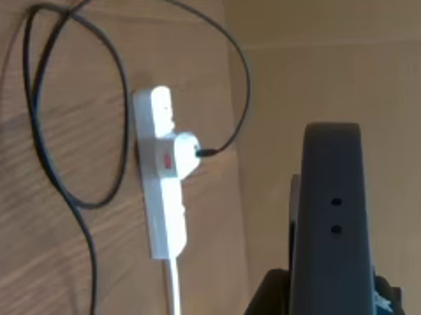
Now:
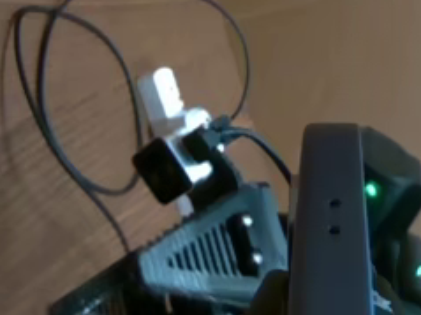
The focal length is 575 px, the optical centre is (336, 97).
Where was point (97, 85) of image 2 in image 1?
[94, 93]
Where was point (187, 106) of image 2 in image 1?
[178, 129]
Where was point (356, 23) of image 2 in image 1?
[358, 75]
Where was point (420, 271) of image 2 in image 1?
out of view
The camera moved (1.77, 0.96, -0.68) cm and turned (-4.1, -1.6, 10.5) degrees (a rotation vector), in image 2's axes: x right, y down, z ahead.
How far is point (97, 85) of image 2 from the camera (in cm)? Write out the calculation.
Match in image 1: (94, 93)
Lens distortion: small
Without the rotation = (94, 93) rotated by (4.1, 1.6, -10.5) degrees = (112, 95)
Parallax in x = 112 − 97 = 15 px
Pixels from centre = 112 − 336 = -224 px
Depth = (focal length × move right − pixels from centre × move ahead) ÷ parallax = (575 × 1.77 − (-224) × (-0.68)) ÷ 15 = (1017.75 − 152.32) ÷ 15 = 865.43 ÷ 15 = 57.7 cm
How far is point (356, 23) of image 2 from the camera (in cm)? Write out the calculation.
Match in image 1: (358, 75)
Lens distortion: small
Without the rotation = (358, 75) rotated by (4.1, 1.6, -10.5) degrees = (366, 29)
Parallax in x = 366 − 356 = 10 px
Pixels from centre = 366 − 336 = 30 px
Depth = (focal length × move right − pixels from centre × move ahead) ÷ parallax = (575 × 1.77 − 30 × (-0.68)) ÷ 10 = (1017.75 − (-20.4)) ÷ 10 = 1038.15 ÷ 10 = 103.8 cm
